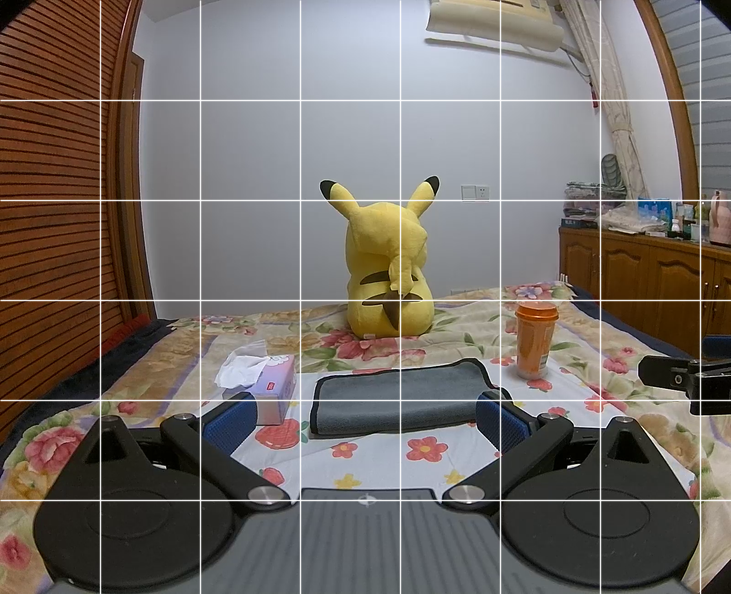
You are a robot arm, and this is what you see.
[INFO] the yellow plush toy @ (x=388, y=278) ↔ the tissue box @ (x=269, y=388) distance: 478 millimeters
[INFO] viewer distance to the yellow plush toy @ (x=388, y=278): 871 millimeters
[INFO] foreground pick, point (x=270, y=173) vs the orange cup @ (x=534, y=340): the orange cup @ (x=534, y=340)
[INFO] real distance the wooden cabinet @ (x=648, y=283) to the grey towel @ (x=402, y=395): 1414 millimeters
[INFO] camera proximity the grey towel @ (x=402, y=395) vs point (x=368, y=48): the grey towel @ (x=402, y=395)
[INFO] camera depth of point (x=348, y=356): 800 millimeters
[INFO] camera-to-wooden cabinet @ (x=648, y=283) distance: 1171 millimeters
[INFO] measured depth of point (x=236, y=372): 517 millimeters
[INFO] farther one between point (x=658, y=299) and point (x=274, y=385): point (x=658, y=299)
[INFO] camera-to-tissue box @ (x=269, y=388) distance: 488 millimeters
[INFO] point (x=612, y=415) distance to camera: 417 millimeters
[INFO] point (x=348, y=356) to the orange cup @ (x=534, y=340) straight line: 425 millimeters
